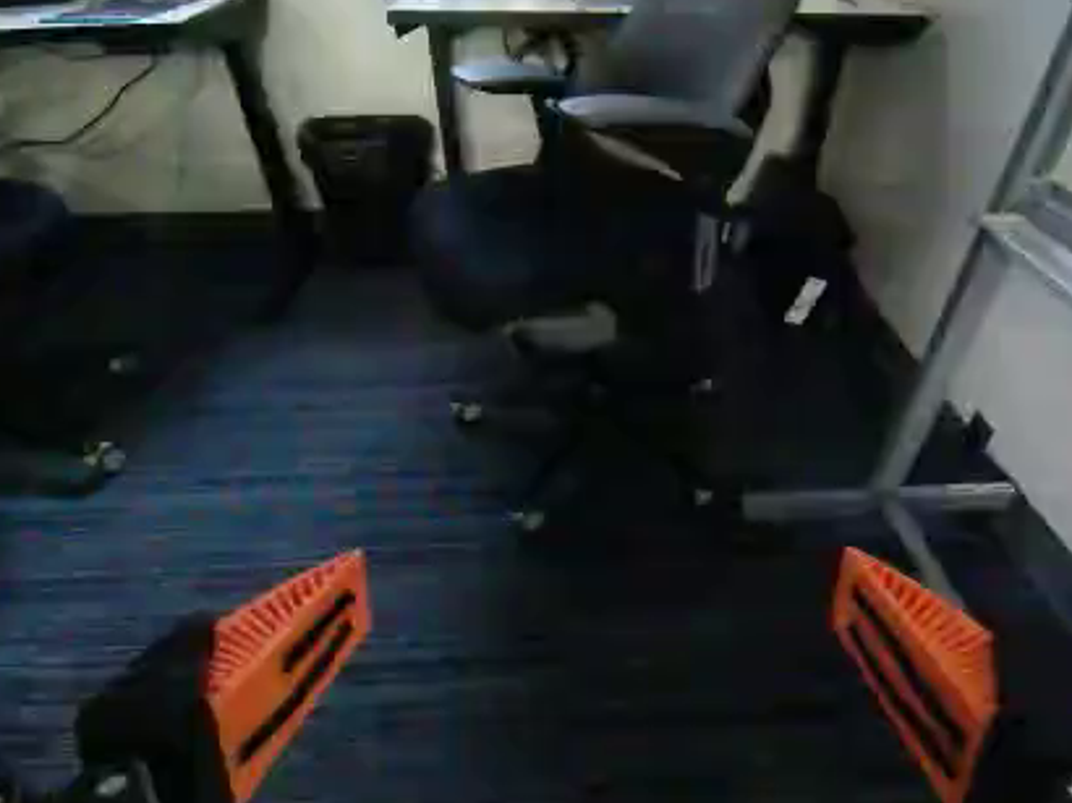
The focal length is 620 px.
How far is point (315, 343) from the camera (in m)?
1.726
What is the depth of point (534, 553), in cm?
121.1
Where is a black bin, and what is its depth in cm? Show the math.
Pixel: (369, 163)
Opposite edges: (366, 116), (366, 262)
Apparent size = 262 - 116 = 146 px
True size ~ 43.6 cm
Depth = focal length * true size / apparent size = 620 * 43.6 / 146 = 185.2 cm
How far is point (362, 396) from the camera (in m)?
1.560
